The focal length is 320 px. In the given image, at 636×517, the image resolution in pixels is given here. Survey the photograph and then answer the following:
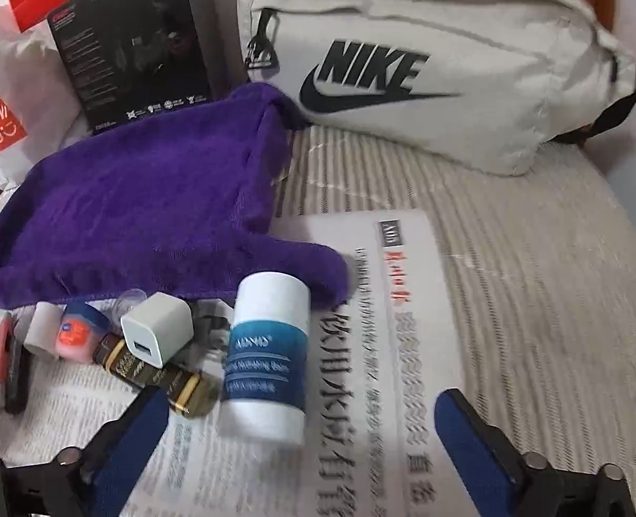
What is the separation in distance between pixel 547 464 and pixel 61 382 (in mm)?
246

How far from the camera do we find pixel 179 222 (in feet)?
0.73

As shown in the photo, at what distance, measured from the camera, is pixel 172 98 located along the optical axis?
14.60 inches

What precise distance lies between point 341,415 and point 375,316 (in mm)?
55

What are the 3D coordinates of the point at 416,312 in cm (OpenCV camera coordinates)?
(5.2, 2.8, 16.3)

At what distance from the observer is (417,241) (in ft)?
0.62

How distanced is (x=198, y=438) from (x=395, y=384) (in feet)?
0.32

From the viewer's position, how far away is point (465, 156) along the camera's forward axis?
250 mm

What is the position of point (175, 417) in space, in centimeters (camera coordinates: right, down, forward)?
(-7.2, 7.8, 13.6)

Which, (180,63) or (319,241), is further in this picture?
(180,63)

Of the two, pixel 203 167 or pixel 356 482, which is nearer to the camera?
pixel 356 482

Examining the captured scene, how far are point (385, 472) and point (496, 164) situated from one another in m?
0.25

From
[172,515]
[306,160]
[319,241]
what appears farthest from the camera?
[306,160]

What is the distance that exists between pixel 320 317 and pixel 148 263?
100 millimetres

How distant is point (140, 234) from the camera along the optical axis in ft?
0.72

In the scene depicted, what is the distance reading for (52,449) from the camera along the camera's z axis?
0.12 m

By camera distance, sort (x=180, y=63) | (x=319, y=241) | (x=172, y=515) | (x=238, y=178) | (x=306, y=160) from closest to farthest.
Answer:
(x=172, y=515) → (x=319, y=241) → (x=238, y=178) → (x=306, y=160) → (x=180, y=63)

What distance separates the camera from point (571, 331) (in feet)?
0.50

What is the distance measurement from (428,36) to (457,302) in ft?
0.66

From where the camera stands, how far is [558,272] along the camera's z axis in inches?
7.10

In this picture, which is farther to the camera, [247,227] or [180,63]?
[180,63]

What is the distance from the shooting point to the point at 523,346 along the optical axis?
0.15 meters

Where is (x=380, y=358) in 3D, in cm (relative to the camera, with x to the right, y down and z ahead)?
(3.1, 4.8, 15.0)
